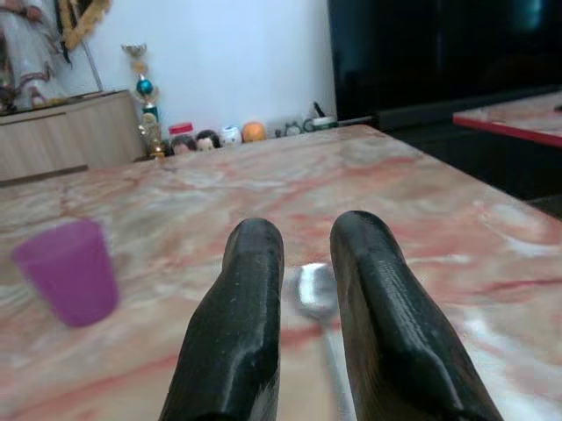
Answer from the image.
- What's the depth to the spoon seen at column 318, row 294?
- I'd estimate 30.1 cm.
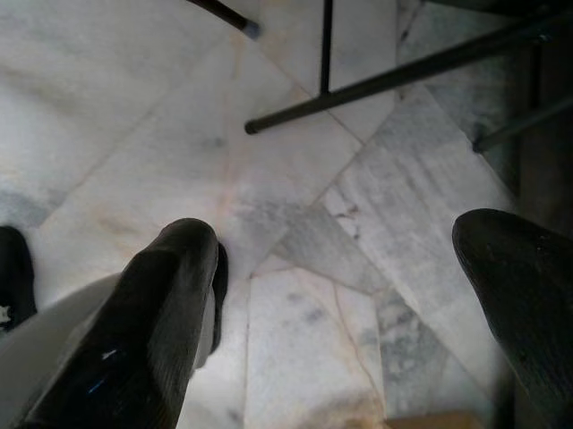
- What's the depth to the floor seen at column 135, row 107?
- I'd estimate 61.6 cm.
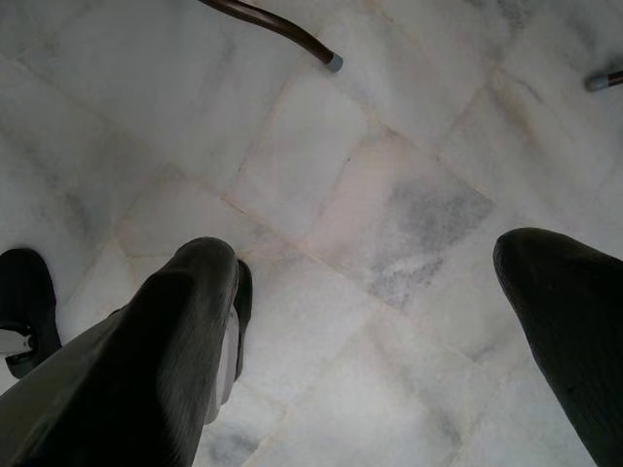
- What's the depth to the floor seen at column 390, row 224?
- I'd estimate 65.6 cm.
